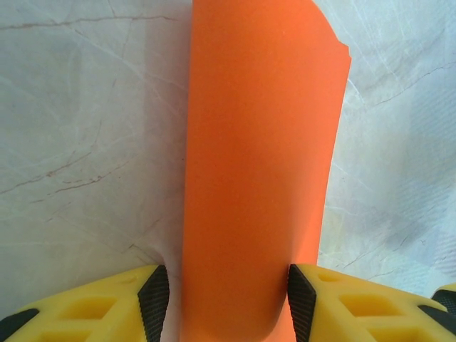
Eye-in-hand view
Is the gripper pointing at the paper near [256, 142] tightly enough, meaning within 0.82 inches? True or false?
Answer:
False
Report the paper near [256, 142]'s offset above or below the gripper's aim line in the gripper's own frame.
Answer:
0.044 metres up
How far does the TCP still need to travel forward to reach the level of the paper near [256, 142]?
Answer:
Approx. 0.009 metres
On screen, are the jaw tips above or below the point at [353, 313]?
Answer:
Above
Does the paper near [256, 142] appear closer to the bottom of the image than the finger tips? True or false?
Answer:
False
